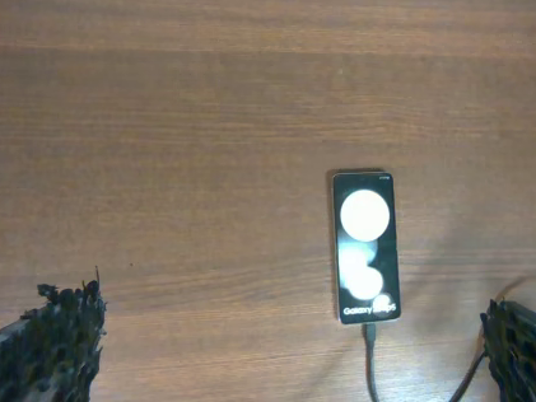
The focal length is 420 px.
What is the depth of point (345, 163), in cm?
47.2
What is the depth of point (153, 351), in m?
0.418
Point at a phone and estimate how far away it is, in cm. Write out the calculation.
Location: (366, 234)
Opposite edges: (362, 171), (370, 321)
Span in the image = sqrt((370 - 362)**2 + (321 - 171)**2) = 150 px
True span ~ 16.5 cm
Depth = focal length * true span / span in the image = 420 * 16.5 / 150 = 46.2 cm
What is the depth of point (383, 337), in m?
0.459
